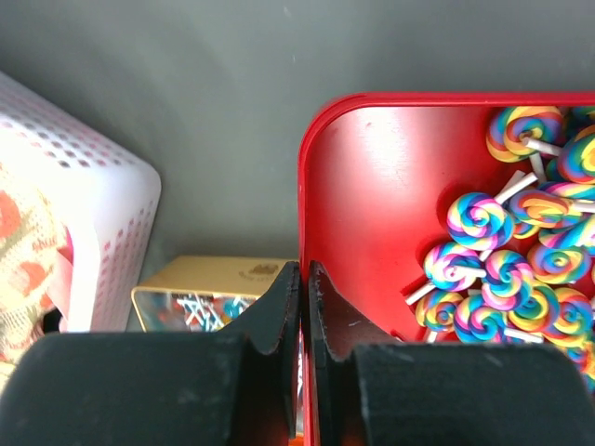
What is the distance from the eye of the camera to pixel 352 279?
0.190m

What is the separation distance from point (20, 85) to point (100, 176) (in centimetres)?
14.1

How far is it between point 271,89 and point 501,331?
186mm

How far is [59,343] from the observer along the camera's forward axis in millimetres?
34

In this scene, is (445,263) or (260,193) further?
(260,193)

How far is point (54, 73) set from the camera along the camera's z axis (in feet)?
0.878

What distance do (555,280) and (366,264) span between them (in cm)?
9.3

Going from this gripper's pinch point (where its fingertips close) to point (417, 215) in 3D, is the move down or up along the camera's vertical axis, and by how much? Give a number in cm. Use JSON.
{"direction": "up", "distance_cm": 2.3}

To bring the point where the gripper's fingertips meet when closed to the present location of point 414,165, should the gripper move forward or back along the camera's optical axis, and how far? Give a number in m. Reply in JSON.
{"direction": "forward", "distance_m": 0.026}

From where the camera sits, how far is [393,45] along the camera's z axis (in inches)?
7.28

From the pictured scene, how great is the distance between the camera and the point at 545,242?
0.175m

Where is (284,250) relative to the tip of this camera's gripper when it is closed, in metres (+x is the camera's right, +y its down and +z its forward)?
(-0.013, 0.000, 0.111)

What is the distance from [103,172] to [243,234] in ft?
0.328

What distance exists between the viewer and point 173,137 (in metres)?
0.255

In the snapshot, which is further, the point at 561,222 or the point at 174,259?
the point at 174,259

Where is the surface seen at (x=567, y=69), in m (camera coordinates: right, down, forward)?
(0.121, -0.071, 0.164)

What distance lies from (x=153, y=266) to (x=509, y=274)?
10.53 inches

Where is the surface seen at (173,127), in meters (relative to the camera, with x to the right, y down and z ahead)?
(-0.090, -0.067, 0.251)

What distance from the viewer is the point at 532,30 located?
0.535 ft

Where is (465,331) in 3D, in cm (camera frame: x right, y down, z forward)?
(8.6, 5.7, 19.0)

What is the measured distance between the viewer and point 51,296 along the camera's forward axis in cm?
20.9

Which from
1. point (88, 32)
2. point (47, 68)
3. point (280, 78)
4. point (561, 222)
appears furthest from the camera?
point (47, 68)

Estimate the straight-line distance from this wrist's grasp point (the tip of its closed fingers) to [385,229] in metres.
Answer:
0.057

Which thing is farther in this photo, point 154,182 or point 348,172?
point 154,182

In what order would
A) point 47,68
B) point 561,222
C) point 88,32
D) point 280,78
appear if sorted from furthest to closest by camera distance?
point 47,68 > point 88,32 > point 280,78 > point 561,222

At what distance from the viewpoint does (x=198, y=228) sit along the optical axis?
28.0cm

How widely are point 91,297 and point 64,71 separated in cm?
18.1
